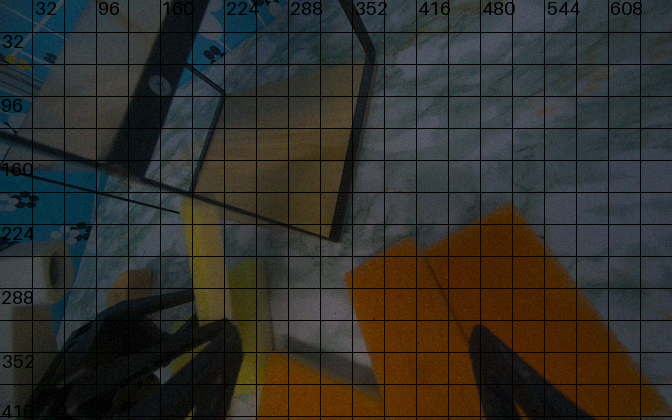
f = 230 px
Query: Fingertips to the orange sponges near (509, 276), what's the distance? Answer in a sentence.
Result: Measured at the fingertips, my distance to the orange sponges near (509, 276) is 11.2 centimetres.
